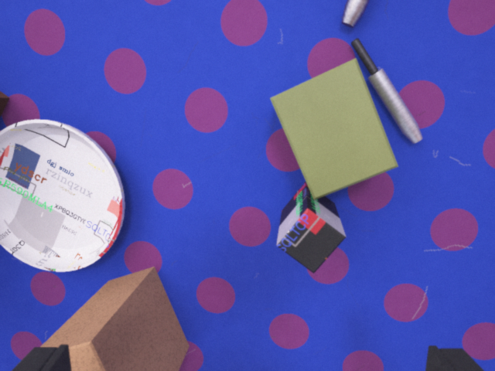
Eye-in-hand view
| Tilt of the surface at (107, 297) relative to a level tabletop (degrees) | 90 |
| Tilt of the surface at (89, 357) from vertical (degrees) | 90 |
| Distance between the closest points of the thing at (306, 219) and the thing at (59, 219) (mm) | 81 |
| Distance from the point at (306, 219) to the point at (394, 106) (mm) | 72 |
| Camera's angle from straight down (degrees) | 15 |
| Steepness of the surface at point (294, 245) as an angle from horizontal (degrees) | 0 |
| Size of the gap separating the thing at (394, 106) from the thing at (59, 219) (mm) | 130 |
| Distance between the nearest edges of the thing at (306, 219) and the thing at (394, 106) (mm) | 47 |
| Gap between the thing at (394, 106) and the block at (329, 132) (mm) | 7 |
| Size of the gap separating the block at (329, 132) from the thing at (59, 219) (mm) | 88 |
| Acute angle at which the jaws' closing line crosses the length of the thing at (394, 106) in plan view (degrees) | 55 |
